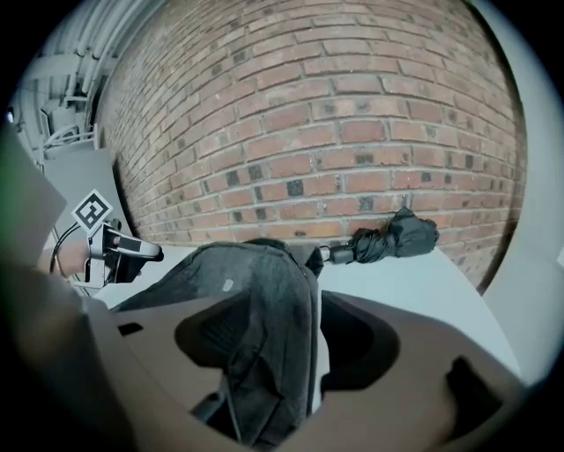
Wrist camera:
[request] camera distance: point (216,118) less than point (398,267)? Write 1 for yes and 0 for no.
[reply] 0
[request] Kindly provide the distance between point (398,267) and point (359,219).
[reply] 15.4 cm.
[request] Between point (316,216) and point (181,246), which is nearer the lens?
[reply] Point (316,216).
